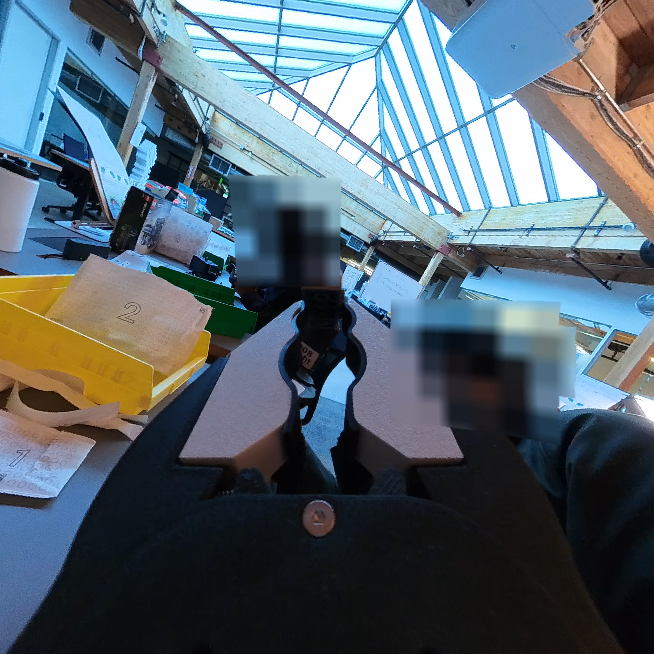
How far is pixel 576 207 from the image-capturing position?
15.084 feet

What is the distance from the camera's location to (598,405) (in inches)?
67.45

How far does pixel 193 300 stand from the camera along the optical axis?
0.58m

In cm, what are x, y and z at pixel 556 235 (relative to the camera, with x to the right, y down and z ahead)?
(390.4, -156.4, 470.0)

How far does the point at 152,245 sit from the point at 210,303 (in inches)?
30.75

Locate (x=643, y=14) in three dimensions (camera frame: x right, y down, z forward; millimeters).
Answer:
(2097, -2075, 1826)

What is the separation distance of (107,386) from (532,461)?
588mm

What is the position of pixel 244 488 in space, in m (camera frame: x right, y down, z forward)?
(-0.018, 0.034, 0.058)

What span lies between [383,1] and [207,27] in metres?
2.89

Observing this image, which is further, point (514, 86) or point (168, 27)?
point (168, 27)

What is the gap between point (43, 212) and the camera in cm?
353.8

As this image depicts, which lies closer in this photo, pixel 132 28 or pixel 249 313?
pixel 249 313

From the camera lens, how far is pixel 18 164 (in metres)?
0.63

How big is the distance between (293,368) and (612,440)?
380 mm

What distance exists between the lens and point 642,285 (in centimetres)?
419.5

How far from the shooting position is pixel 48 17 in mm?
4047

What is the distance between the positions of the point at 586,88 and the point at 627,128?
0.54m

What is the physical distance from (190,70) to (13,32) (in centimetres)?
221.4

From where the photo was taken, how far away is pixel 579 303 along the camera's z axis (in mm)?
4770

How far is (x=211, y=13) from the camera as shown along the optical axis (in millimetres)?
4883

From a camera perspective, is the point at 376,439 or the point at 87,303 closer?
the point at 376,439

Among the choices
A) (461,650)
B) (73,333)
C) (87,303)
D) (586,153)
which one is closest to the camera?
(461,650)

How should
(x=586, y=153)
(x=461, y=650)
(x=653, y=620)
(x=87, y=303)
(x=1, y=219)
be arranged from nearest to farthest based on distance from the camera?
(x=461, y=650) < (x=653, y=620) < (x=87, y=303) < (x=1, y=219) < (x=586, y=153)
